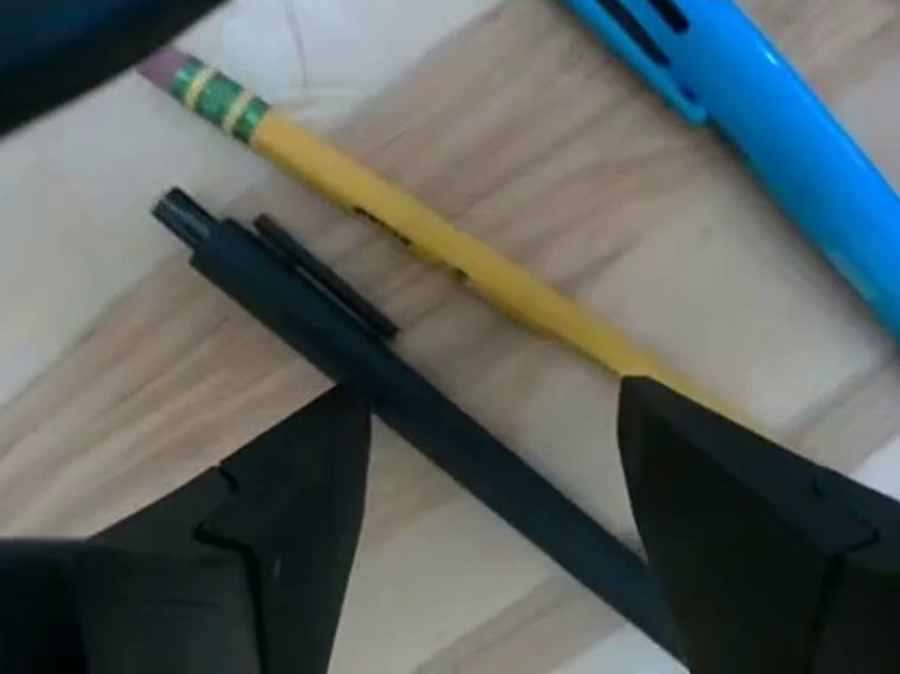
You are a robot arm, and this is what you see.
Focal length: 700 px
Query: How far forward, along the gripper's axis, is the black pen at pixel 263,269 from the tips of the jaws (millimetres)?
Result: Approximately 9mm.
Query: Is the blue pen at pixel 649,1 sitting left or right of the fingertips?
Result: Right.
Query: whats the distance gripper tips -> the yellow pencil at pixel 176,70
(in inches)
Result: Approximately 2.9in.
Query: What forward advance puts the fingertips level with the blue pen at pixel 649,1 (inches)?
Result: Approximately 0.8in.
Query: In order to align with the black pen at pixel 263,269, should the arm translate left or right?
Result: Left.
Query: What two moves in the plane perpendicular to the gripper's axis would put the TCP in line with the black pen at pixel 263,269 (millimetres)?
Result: Left: 37mm; up: 20mm.
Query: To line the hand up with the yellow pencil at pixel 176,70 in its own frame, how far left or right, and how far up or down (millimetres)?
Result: Left: 51mm; up: 50mm.
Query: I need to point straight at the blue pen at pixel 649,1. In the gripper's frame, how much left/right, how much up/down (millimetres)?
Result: Right: 23mm; up: 61mm.
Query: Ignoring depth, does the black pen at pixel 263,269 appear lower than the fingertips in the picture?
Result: No.
